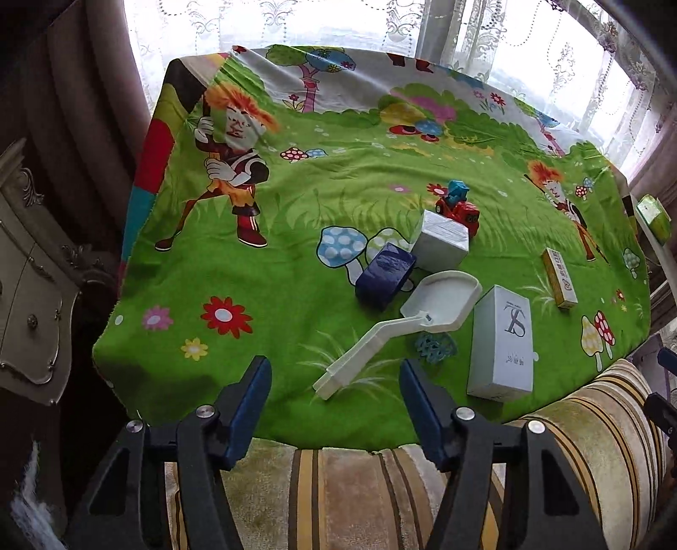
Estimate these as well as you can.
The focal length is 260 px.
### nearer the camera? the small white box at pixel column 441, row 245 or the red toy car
the small white box

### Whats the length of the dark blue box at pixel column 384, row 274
53 millimetres

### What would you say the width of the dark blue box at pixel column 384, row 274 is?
29 millimetres

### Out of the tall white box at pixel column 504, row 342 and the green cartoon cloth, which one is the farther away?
the green cartoon cloth

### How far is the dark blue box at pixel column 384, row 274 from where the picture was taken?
191 millimetres

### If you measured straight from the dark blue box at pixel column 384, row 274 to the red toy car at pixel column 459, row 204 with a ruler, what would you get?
129 millimetres

